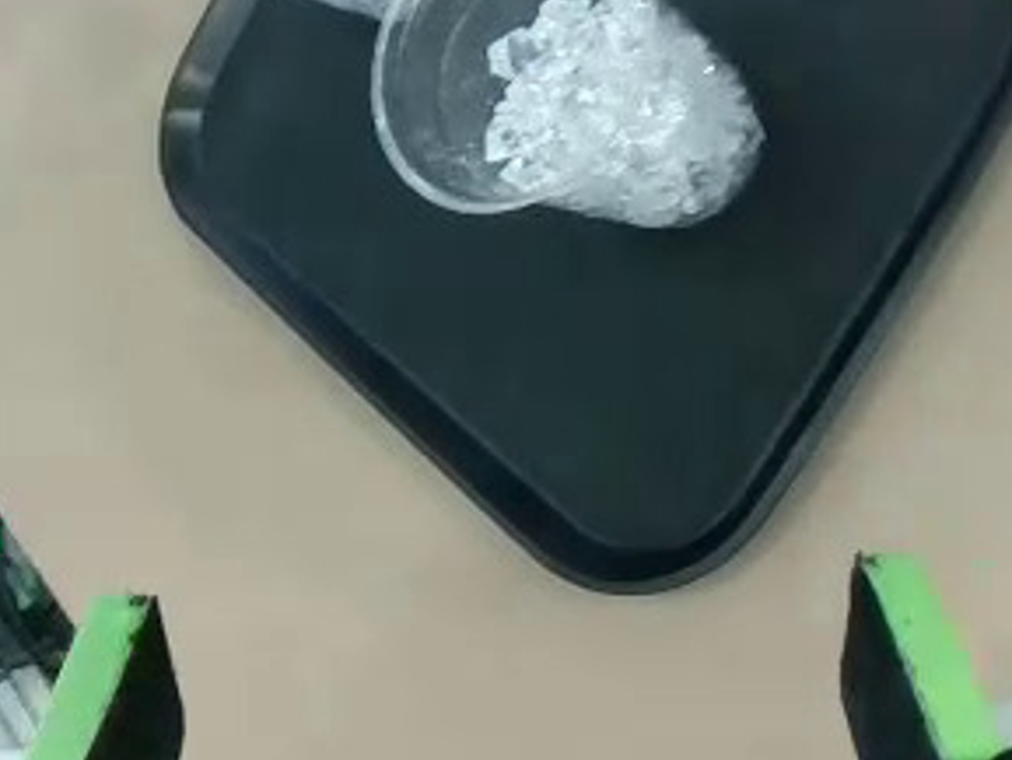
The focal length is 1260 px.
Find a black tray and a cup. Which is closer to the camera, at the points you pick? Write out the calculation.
Black tray: at (625, 387), depth: about 41.0 cm
Cup: at (537, 71), depth: about 36.6 cm
Depths: 36.6 < 41.0
Closer to the camera: cup
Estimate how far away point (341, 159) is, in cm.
51.1
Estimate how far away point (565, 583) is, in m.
0.409
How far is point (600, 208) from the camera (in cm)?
37.1
